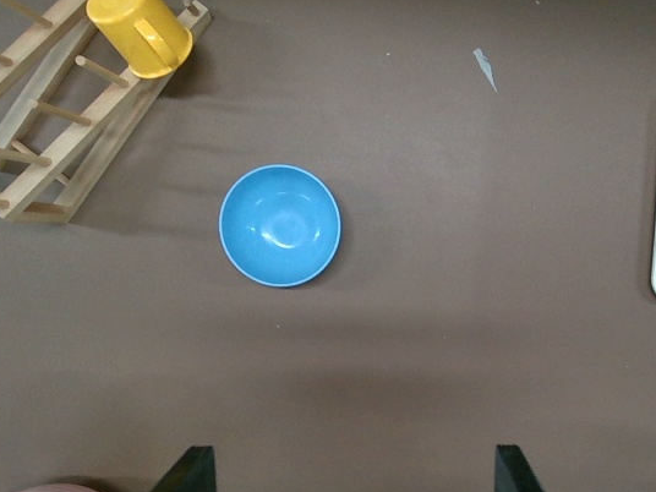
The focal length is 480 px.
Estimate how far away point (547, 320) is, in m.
0.589
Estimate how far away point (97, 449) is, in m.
0.604
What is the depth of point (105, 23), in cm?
44.1
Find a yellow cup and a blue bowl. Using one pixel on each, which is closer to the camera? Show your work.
Yellow cup: at (126, 7), depth ≈ 43.6 cm
Blue bowl: at (278, 212), depth ≈ 55.8 cm
Depths: 43.6 < 55.8
Closer to the camera: yellow cup
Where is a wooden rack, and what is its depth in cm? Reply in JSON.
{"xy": [96, 132], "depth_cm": 51.4}
